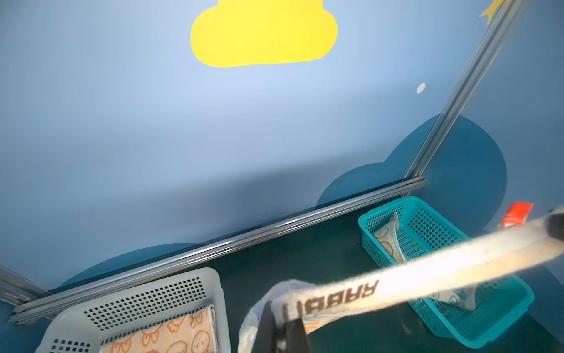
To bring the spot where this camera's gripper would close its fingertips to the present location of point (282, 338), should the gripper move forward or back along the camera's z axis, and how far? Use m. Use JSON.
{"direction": "back", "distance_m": 0.020}

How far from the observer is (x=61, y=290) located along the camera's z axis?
19.41 inches

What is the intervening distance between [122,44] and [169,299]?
1.637 ft

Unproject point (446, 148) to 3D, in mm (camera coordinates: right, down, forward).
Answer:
(545, -105, 640)

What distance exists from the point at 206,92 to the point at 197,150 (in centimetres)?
11.4

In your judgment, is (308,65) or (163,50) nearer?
(163,50)

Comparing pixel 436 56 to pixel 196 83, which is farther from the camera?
pixel 436 56

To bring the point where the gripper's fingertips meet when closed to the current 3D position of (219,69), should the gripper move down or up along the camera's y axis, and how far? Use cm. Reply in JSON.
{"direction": "up", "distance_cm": 22.4}

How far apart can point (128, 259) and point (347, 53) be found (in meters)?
0.700

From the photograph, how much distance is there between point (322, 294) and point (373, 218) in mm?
592

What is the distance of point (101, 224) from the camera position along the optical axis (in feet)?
1.442

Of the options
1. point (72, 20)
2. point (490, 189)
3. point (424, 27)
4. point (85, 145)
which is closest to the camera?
point (72, 20)

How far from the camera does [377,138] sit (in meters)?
0.576

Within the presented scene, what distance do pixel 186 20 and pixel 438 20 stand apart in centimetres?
49.0

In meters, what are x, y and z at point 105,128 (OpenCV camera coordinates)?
(-0.285, -0.083, 0.322)

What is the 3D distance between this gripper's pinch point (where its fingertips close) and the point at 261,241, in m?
0.541

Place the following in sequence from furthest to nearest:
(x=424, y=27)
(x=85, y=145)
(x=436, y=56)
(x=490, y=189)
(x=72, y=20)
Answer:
1. (x=490, y=189)
2. (x=436, y=56)
3. (x=424, y=27)
4. (x=85, y=145)
5. (x=72, y=20)

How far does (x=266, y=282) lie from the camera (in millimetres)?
549

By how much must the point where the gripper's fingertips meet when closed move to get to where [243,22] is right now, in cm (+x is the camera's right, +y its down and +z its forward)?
(-5.3, -27.6, 20.3)

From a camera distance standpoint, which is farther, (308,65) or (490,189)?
(490,189)

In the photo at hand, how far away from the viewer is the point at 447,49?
0.460 m

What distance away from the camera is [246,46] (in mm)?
316

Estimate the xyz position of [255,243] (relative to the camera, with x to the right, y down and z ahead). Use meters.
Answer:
(-0.073, 0.175, 0.612)

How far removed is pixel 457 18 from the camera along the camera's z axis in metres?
0.421

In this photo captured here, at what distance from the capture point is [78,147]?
0.326 m

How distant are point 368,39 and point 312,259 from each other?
0.527 m

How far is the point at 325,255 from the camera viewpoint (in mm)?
607
